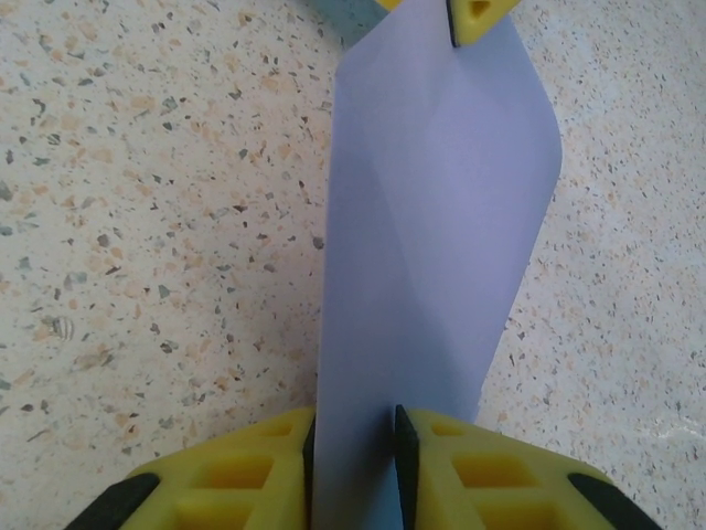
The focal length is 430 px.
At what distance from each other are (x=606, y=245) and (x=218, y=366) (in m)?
0.171

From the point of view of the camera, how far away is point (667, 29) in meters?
0.277

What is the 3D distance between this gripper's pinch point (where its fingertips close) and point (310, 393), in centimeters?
2.1

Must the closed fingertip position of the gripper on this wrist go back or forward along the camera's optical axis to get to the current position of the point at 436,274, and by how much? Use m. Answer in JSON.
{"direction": "forward", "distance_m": 0.020}

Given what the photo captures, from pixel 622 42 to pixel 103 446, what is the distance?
0.990 ft

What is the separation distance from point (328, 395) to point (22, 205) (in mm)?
74

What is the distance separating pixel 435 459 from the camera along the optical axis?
0.219 ft

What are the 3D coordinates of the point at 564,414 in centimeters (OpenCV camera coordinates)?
(7.5, 5.2, 15.3)

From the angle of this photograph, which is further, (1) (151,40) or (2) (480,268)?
(2) (480,268)

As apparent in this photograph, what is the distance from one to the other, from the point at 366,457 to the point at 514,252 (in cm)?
9.4

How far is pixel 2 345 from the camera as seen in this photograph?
82mm

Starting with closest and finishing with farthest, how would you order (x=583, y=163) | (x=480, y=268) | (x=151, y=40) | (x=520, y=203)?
(x=151, y=40), (x=480, y=268), (x=520, y=203), (x=583, y=163)

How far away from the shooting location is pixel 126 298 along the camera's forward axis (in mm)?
94

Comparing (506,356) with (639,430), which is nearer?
(506,356)

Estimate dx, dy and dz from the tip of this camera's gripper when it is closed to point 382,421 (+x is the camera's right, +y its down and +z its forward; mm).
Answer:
(5, -1, 2)

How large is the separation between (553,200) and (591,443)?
9.4cm

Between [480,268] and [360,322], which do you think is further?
[480,268]

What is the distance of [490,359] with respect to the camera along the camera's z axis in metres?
0.141

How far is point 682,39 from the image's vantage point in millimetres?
285

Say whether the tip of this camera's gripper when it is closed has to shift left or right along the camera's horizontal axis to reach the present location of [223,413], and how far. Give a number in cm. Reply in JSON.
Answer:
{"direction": "left", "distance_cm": 3.1}

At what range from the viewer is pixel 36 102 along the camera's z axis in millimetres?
93

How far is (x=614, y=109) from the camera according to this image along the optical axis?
22.0cm

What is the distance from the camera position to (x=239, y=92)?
0.118 metres

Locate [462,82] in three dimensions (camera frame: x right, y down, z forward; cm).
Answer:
(2.9, -5.1, 11.6)

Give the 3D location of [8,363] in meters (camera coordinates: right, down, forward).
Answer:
(-0.066, 0.018, 0.081)

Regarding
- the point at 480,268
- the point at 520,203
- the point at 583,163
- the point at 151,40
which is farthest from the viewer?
the point at 583,163
